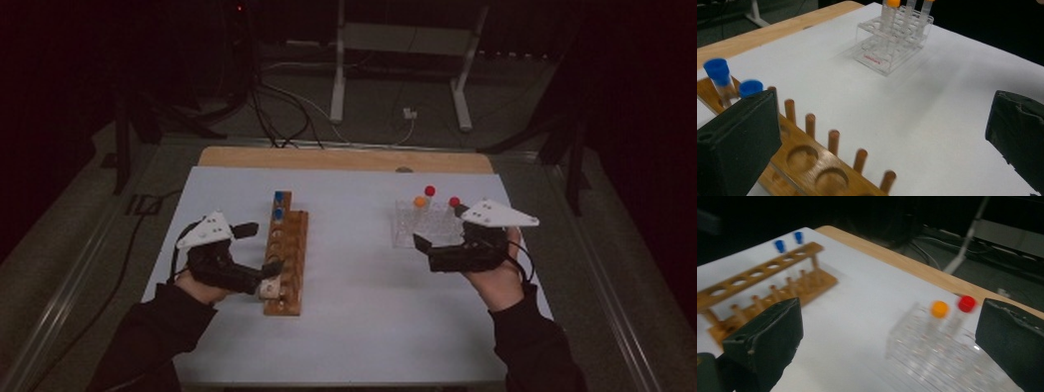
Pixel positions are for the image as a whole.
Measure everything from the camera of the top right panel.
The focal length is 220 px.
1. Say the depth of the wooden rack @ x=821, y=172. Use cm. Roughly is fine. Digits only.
15
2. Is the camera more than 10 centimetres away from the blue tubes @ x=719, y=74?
Yes.
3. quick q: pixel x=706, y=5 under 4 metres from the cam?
Yes.
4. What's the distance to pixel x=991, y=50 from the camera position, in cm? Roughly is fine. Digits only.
53
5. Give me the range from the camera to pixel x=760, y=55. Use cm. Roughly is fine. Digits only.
38
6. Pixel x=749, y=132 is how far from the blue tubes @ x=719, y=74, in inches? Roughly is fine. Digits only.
5
